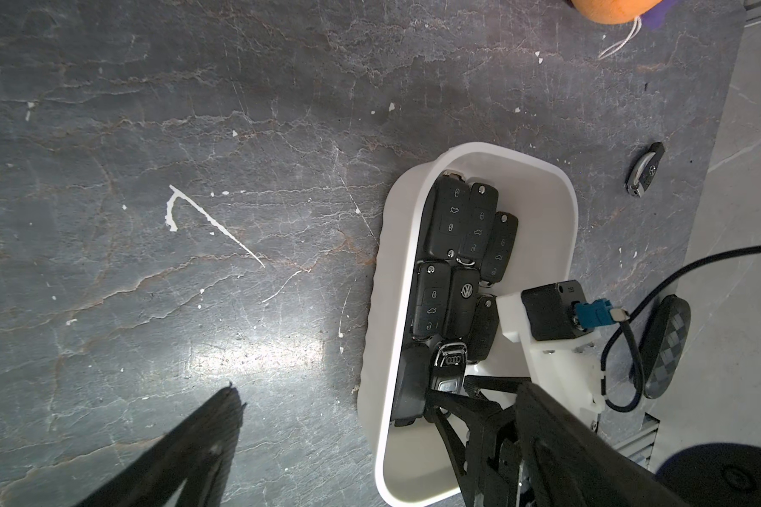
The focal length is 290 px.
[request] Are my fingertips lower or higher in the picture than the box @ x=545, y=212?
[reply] lower
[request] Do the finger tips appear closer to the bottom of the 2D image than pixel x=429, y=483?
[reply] no
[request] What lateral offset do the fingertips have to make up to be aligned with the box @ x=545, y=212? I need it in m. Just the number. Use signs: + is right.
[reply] 0.147
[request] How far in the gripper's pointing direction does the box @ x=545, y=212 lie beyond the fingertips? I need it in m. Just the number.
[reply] 0.173
